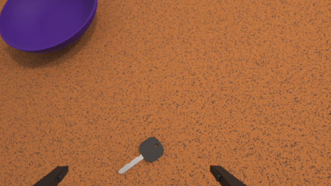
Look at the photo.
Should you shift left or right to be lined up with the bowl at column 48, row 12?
left

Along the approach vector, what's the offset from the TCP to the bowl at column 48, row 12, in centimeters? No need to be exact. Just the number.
22

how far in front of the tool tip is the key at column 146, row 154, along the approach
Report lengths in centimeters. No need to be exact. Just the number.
8

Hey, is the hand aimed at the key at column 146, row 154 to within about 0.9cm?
no

